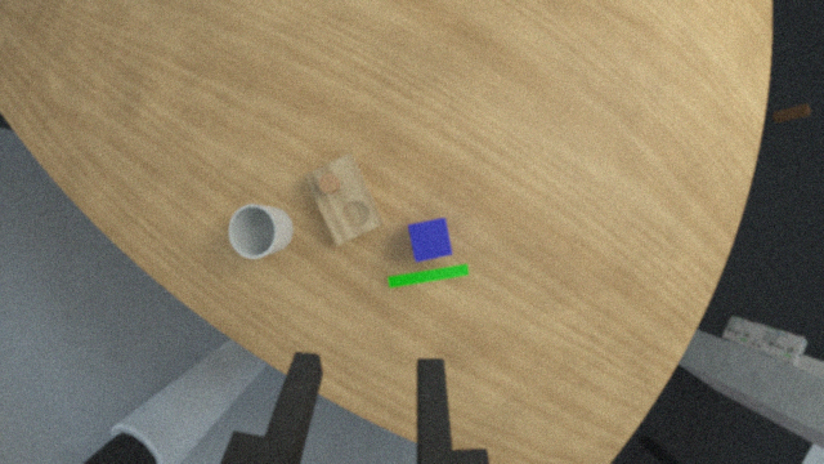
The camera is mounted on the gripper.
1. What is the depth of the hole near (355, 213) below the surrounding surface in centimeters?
0.4
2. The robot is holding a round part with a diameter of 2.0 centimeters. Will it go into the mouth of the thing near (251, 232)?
yes
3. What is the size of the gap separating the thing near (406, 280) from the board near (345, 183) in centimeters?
4.1
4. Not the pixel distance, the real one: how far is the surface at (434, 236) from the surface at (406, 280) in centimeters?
5.0
